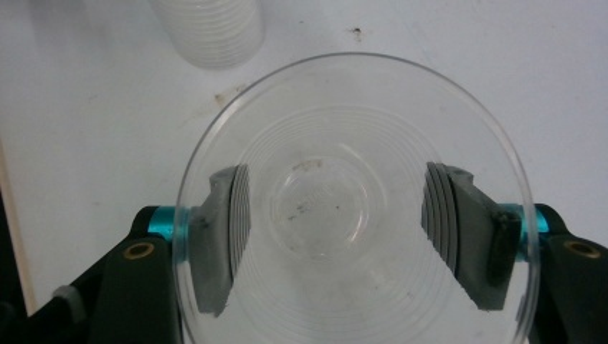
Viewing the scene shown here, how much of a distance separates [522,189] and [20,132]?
331 mm

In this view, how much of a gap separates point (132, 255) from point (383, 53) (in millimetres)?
222

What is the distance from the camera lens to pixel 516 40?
0.245 metres

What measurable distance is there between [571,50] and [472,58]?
82 millimetres

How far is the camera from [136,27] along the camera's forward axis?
9.15 inches

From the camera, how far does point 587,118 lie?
22.7cm

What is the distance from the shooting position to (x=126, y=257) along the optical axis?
0.209 ft

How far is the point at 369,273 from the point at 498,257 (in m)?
0.123

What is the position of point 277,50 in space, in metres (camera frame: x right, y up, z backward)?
(-0.019, 0.090, -0.232)

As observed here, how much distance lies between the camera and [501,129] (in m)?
0.218

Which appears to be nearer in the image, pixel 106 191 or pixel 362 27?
pixel 106 191

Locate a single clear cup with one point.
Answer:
(352, 208)

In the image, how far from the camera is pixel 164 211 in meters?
0.080

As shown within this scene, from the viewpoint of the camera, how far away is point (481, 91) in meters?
0.230

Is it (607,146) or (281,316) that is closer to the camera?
(281,316)

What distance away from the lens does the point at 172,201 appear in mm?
196

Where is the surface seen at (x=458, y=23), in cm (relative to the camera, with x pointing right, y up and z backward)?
(12.4, 11.8, -24.8)

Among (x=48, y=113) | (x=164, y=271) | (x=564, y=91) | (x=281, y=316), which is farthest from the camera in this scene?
(x=564, y=91)
